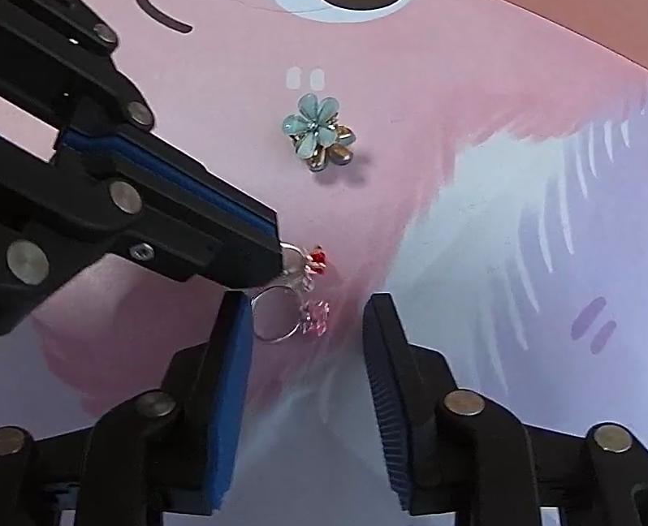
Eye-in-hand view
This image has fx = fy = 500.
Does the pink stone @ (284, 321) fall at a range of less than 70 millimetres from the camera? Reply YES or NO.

NO

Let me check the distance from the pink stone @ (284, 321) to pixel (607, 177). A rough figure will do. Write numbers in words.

one hundred thirty-nine millimetres

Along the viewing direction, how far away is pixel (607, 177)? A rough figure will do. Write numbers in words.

one hundred seventy-nine millimetres

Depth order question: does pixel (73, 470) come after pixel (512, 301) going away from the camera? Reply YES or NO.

NO

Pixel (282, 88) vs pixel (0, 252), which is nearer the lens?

pixel (0, 252)

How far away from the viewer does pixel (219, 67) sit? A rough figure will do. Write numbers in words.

two hundred fourteen millimetres

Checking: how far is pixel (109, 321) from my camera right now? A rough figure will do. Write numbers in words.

one hundred sixty-two millimetres

